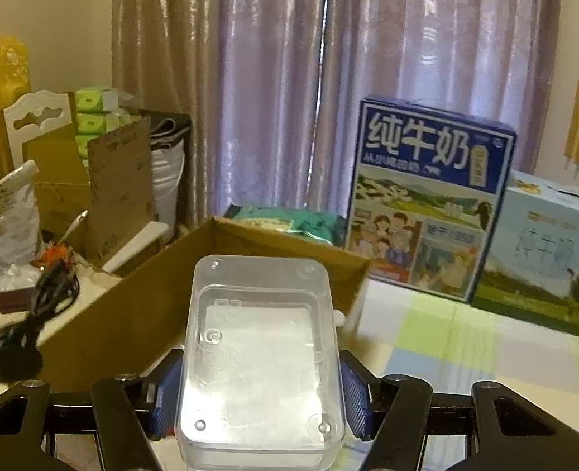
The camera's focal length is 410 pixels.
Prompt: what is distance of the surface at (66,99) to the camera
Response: 1321 millimeters

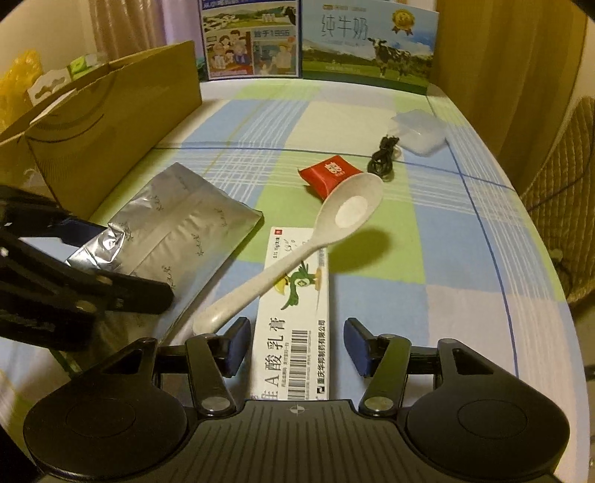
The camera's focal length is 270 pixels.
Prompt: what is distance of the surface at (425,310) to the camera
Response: 176 millimeters

